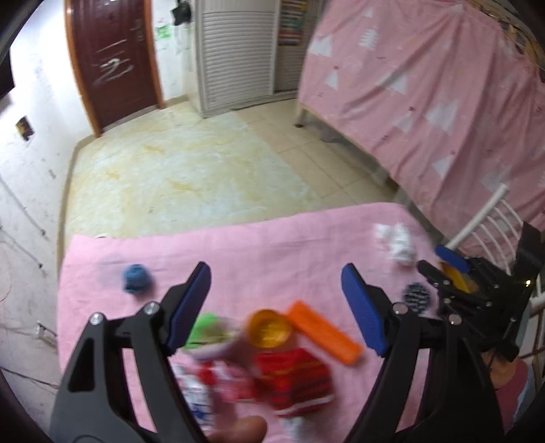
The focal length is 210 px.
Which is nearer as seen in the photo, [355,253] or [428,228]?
[355,253]

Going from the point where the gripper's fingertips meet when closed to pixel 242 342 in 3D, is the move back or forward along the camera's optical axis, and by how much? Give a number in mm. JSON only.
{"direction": "forward", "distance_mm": 51}

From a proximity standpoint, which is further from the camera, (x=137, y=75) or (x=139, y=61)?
(x=137, y=75)

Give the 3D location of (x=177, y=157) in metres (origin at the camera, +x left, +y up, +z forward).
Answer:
(0.743, 0.441, 1.435)

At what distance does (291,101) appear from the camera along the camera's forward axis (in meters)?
2.09

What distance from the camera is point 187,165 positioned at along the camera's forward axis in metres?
1.39

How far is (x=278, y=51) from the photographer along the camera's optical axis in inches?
63.56

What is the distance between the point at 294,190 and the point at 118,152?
1592 mm

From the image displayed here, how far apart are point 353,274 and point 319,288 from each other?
0.14m

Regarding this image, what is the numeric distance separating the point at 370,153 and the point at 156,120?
1987 millimetres

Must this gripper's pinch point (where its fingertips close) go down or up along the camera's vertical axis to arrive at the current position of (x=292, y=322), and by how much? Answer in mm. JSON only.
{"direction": "down", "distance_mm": 71}

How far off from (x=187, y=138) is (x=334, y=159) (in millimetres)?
1220

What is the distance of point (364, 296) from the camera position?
0.275ft

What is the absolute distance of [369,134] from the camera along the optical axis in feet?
3.94

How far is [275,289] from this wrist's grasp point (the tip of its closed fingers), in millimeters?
106

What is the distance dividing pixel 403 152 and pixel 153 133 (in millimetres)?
2012

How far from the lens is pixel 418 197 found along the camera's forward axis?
3.406 feet

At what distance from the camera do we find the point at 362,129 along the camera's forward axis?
1.22m

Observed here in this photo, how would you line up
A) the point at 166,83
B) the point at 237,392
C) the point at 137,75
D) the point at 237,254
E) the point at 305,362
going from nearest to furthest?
the point at 237,392, the point at 305,362, the point at 237,254, the point at 137,75, the point at 166,83

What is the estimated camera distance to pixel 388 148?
3.679 ft

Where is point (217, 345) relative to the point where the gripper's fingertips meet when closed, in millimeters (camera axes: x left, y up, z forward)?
(50, -77, 20)

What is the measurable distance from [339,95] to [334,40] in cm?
43.9

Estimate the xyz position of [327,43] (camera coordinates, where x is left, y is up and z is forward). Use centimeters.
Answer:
(-36.7, 121.2, 107.9)

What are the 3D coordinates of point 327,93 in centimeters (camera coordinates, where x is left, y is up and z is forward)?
(-37.5, 88.0, 131.0)

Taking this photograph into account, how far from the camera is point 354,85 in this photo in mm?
1119

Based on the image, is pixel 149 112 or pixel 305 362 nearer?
pixel 305 362

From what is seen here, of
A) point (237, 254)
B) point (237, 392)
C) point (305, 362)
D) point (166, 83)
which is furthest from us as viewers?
point (166, 83)
